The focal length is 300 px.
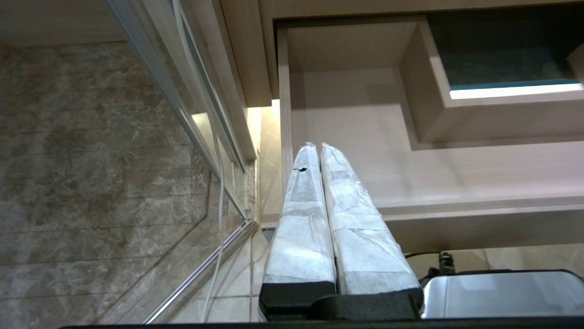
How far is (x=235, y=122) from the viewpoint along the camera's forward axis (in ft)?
1.96

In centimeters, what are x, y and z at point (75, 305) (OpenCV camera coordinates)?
(-44.3, 27.7, 60.2)

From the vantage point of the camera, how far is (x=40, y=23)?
0.84 metres

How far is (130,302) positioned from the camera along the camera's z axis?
60.2 cm

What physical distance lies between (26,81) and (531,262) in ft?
4.63

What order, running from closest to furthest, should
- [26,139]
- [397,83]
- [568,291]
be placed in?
[568,291], [397,83], [26,139]

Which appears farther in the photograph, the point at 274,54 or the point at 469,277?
the point at 274,54

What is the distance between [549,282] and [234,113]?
0.60 metres

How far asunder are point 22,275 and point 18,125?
415mm

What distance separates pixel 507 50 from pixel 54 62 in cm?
119.3

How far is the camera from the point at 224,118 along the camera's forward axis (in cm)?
54.0

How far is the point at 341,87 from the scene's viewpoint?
23.72 inches

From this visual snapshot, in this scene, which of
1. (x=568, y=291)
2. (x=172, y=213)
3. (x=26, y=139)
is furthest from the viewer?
(x=26, y=139)

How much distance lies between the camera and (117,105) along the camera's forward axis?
2.656 ft

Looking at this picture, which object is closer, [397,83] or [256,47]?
[256,47]

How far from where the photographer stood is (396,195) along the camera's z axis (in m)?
0.51

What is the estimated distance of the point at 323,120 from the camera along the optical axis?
0.57m

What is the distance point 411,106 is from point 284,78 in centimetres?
25.7

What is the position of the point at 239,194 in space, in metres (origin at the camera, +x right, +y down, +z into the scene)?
(-0.119, 0.056, 0.690)

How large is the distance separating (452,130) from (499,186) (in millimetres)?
130

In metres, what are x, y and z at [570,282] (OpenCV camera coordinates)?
(0.432, 0.170, 0.446)

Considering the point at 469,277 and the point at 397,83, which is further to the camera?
the point at 397,83

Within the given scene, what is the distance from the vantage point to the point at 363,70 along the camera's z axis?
616 mm
